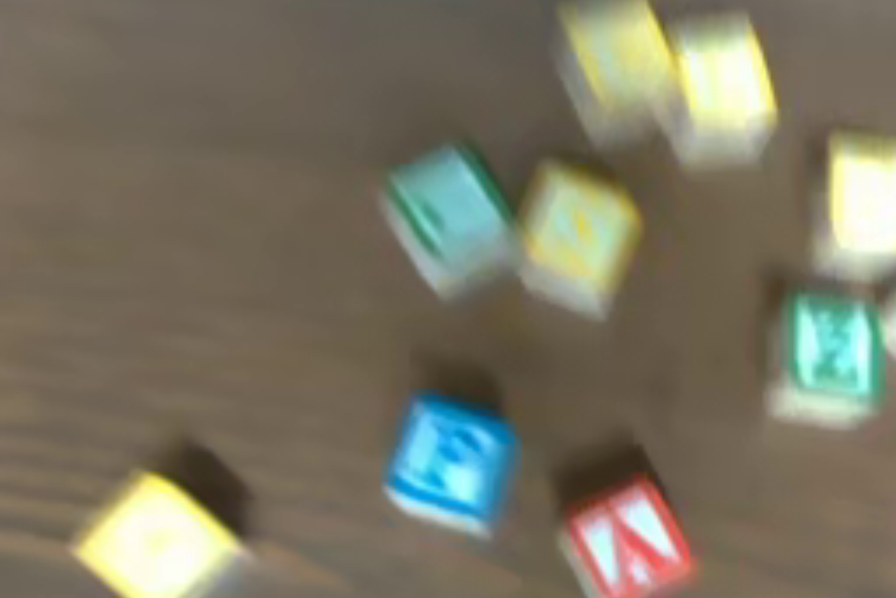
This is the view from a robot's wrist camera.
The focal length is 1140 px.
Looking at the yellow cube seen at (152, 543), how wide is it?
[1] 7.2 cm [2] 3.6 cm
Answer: 2
